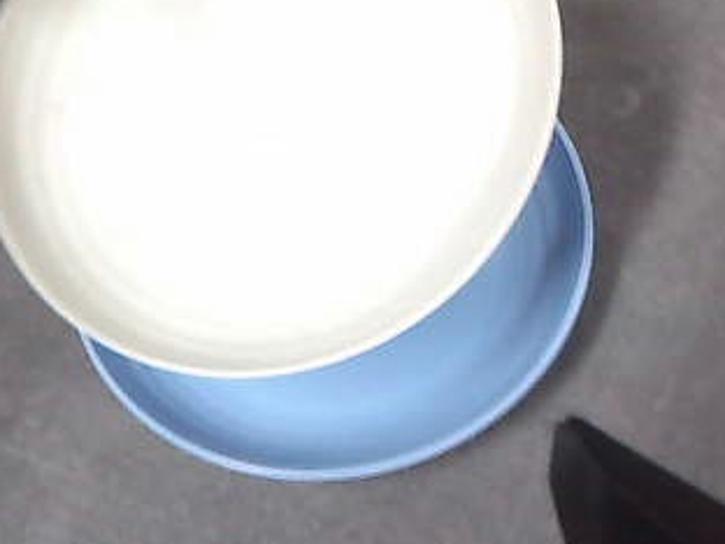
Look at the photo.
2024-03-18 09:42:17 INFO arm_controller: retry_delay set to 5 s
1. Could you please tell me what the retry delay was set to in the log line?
The retry delay was set to 5 s.
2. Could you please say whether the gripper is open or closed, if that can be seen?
I can't tell whether the gripper is open or closed, as only a dark piece at the lower right edge is clearly in view.
3. How far is point [721, 217] from where the picture was taken, in mm?
413
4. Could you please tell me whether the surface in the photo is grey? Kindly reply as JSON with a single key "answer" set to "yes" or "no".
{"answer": "yes"}
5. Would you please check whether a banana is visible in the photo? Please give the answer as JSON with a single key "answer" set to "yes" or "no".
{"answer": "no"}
